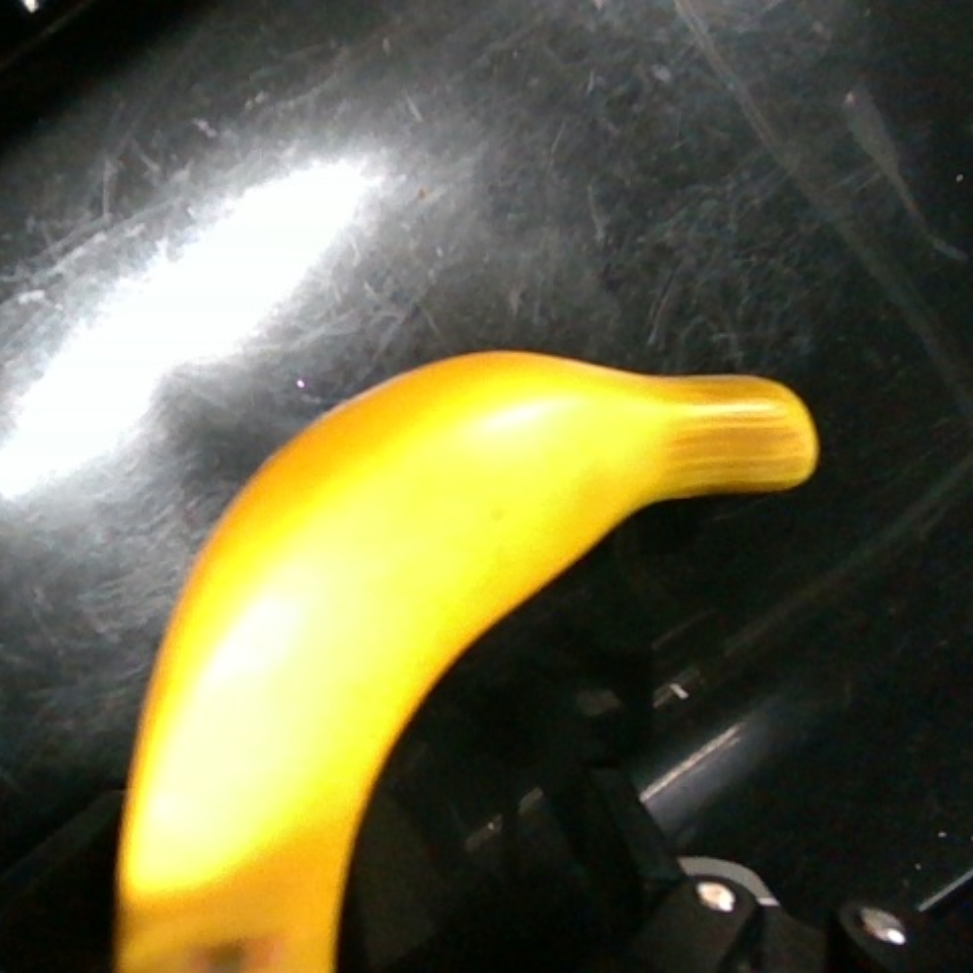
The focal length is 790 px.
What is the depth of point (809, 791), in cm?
14.7
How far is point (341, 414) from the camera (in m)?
0.110
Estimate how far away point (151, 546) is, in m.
0.132
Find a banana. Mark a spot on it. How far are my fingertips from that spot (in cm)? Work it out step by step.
Where the fingertips would meet: pixel (368, 792), depth ≈ 16.4 cm
Banana: pixel (432, 548), depth ≈ 10.1 cm
Ahead = object depth - fingertip depth = 10.1 - 16.4 = -6.3 cm
Right of the fingertips ≈ 1.2 cm
Down from the fingertips ≈ -5.5 cm
Total distance = √(ahead² + right² + down²) = √((-6.3)² + 1.2² + (-5.5)²) = 8.4 cm
